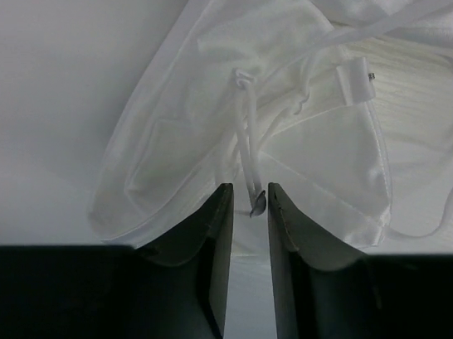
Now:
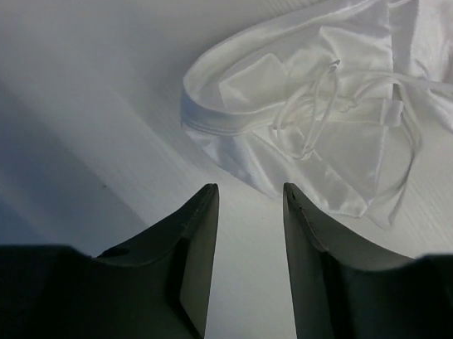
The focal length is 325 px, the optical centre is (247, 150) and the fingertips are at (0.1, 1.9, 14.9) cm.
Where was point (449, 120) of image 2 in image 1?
out of view
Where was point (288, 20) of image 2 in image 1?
[160, 64]
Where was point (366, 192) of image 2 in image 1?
[374, 203]
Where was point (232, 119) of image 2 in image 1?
[154, 225]
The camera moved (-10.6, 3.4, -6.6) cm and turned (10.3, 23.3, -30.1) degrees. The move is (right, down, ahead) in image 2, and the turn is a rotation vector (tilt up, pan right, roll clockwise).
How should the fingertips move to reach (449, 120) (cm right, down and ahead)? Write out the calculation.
In image 1: out of view, so can't triangulate
Depth ≈ 21.6 cm
Right of the camera ≈ 13.6 cm
Down from the camera ≈ -2.0 cm
Offset = (right, down, depth) − fingertips = (13.6, -2.0, 21.6) − (0.1, 1.9, 14.9) = (13.5, -3.9, 6.7) cm
Between the fingers? no
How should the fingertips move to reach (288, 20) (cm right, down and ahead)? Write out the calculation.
In image 1: (160, 64)
Lens distortion: small
Corrected for the turn = (160, 64) rotated by (-10.3, -23.3, 30.1) degrees = (59, 40)
Parallax in x = 59 − 288 = -229 px
Pixels from centre = 59 − 247 = -188 px
Depth = (focal length × move right − pixels from centre × move ahead) / parallax = (325 × (-10.6) − (-188) × (-6.6)) / (-229) = (-3445 − 1240.8) / (-229) = -4685.8 / (-229) = 20.5 cm
Right of the camera = (x − centre x) × depth / focal length = (288 − 247) × 20.5 / 325 = 2.6 cm
Down from the camera = (y − centre y) × depth / focal length = (20 − 150) × 20.5 / 325 = -8.2 cm
Offset = (right, down, depth) − fingertips = (2.6, -8.2, 20.5) − (0.1, 1.9, 14.9) = (2.5, -10.1, 5.6) cm
Between the fingers? no
